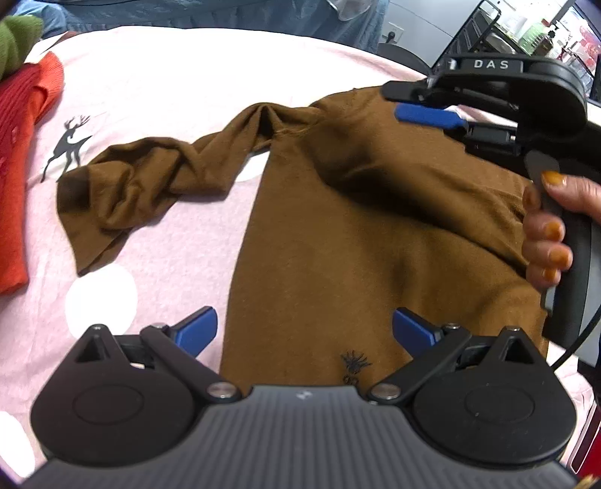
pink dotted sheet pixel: (x=169, y=87)
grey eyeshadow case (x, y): not found
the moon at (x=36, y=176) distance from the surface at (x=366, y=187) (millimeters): not visible
